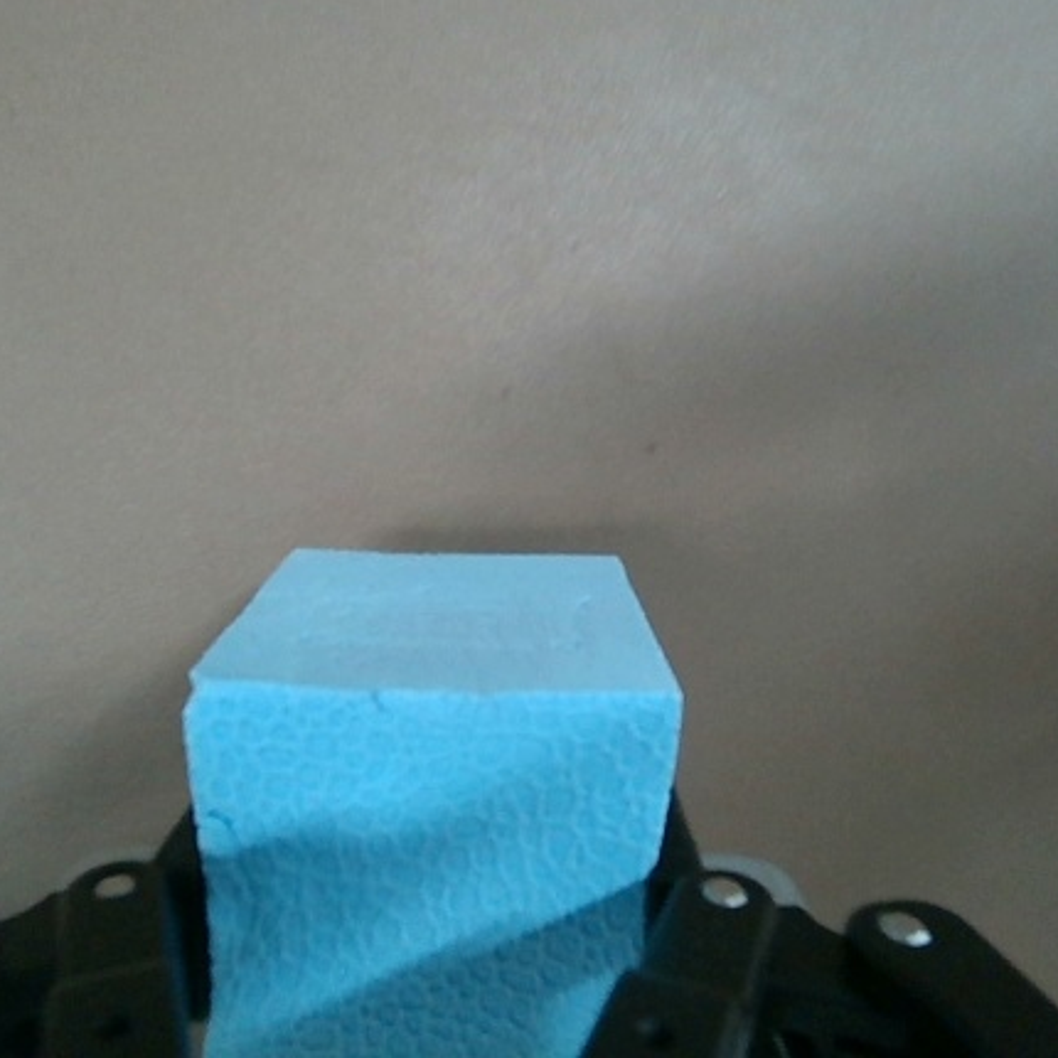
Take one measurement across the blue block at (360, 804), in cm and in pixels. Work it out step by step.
Actual span ≈ 5.9 cm
Edge pixels: (193, 804), (665, 804)
Span in pixels = 665 − 193 = 472 px
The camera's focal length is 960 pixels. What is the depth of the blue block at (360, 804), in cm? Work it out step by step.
Depth = focal length × actual span / span in pixels = 960 × 5.9 / 472 = 12.0 cm
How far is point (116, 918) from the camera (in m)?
0.106
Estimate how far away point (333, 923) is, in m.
0.122
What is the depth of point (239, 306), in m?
0.183
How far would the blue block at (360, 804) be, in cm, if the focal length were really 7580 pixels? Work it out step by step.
Depth = focal length × actual span / span in pixels = 7580 × 5.9 / 472 = 94.8 cm
